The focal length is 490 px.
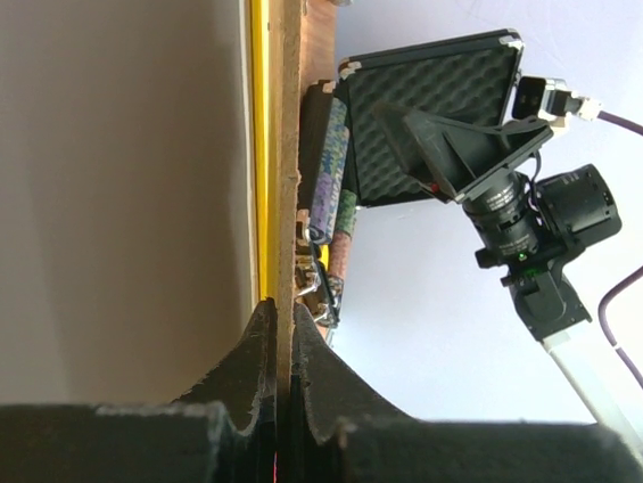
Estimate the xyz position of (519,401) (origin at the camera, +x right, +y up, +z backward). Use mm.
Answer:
(369, -300, -936)

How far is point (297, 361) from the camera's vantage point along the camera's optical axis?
0.095 m

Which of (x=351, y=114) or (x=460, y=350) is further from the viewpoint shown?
(x=460, y=350)

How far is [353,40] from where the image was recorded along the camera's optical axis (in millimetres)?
788

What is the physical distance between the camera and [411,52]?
578 millimetres

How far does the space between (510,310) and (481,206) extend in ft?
1.522

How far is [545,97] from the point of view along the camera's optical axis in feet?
1.574

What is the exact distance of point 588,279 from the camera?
32.90 inches

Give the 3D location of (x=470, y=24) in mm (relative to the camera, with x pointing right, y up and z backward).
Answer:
(220, 322, -751)

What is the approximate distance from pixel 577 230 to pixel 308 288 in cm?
28.1

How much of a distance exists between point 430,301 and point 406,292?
46 mm

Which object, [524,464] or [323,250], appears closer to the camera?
[524,464]

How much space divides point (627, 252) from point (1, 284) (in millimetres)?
882

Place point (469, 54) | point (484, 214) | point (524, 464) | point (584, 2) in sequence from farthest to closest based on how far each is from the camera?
point (584, 2), point (469, 54), point (484, 214), point (524, 464)

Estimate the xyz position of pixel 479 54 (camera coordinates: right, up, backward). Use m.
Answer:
(0.179, 0.213, -0.577)

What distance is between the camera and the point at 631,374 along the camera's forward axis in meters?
0.538

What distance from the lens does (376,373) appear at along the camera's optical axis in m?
0.983

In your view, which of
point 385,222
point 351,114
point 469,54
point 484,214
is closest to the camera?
point 484,214

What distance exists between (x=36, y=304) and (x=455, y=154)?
361 mm

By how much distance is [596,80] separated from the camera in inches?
29.26

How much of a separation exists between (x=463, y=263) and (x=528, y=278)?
1.199 feet

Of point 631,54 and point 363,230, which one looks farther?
point 363,230

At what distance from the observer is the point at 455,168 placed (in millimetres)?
440
